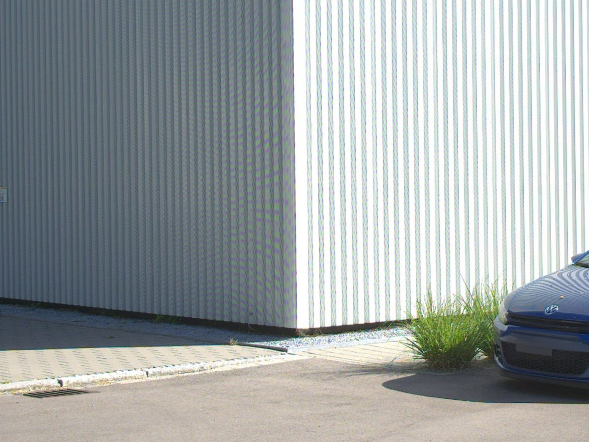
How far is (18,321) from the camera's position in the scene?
1818cm

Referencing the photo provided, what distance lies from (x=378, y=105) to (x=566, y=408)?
17.4 feet

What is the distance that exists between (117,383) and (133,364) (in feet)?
4.01

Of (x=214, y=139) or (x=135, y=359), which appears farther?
(x=214, y=139)

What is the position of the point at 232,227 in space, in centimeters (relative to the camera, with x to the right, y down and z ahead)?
(-66, 7, 1573)

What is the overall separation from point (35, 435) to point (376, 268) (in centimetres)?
612

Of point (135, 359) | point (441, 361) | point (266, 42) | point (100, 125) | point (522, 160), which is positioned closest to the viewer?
point (441, 361)

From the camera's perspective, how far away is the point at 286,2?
589 inches

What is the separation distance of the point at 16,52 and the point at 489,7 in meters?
6.64

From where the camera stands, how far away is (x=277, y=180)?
1513 centimetres

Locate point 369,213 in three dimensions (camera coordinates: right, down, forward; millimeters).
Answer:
(777, -81, 15301)

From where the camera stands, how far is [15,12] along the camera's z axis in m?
19.5

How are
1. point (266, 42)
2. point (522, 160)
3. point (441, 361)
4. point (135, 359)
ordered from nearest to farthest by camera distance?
1. point (441, 361)
2. point (135, 359)
3. point (266, 42)
4. point (522, 160)

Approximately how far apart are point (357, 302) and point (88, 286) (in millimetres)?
4375

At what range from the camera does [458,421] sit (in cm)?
1028

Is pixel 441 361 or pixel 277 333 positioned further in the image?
pixel 277 333

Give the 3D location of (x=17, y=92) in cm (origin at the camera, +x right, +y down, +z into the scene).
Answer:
(-363, -168, 1945)

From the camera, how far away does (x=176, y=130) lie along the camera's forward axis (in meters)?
16.5

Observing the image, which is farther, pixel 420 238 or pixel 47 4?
pixel 47 4

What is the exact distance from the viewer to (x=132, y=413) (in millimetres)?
10839

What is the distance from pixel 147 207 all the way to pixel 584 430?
26.8 ft

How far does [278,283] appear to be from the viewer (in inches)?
597

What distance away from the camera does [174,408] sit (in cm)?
1106
